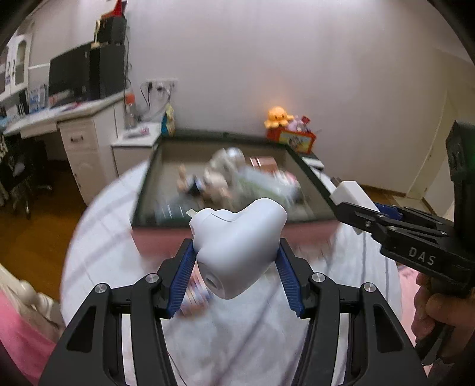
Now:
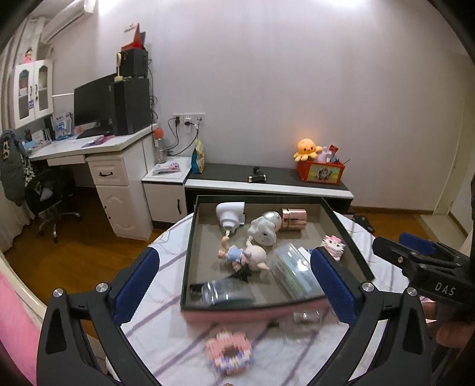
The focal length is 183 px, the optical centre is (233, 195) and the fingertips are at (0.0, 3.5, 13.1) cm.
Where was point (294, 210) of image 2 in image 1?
[261, 158]
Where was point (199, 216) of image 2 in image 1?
[162, 155]
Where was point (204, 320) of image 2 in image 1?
[156, 245]
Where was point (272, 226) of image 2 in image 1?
[233, 159]
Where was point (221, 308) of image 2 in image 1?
[176, 224]
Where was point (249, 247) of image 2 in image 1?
[209, 175]
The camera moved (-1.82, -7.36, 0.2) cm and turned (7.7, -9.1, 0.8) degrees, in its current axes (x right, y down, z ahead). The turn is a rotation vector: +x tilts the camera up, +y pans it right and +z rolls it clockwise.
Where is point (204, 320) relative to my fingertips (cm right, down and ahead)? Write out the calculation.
In image 1: (156, 245)
Lens distortion: too large to triangulate
Estimated depth ≈ 19.2 cm
Right of the camera ≈ -3.7 cm
Down from the camera ≈ 15.9 cm
Offset = (right, down, depth) − fingertips = (-3.7, 15.9, 19.2) − (0.0, 3.5, 13.1) = (-3.7, 12.4, 6.1) cm
Between the fingers? no
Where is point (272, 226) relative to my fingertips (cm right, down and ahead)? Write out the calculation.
In image 1: (233, 159)
Lens distortion: small
With the camera's turn undone = (233, 159) rotated by (-7.7, 9.1, -0.8) degrees = (262, 184)
Disparity in y = 184 − 226 = -42 px
Pixels from centre = 184 − 195 = -11 px
Depth = (focal length × move down − pixels from centre × move ahead) / disparity = (183 × (-7.36) − (-11) × 0.2) / (-42) = (-1346.88 − (-2.2)) / (-42) = -1344.68 / (-42) = 32.0 cm
Right of the camera ≈ 7.2 cm
Down from the camera ≈ 5.6 cm
Offset = (right, down, depth) − fingertips = (7.2, 5.6, 32.0) − (0.0, 3.5, 13.1) = (7.2, 2.1, 18.9) cm
Between the fingers? no
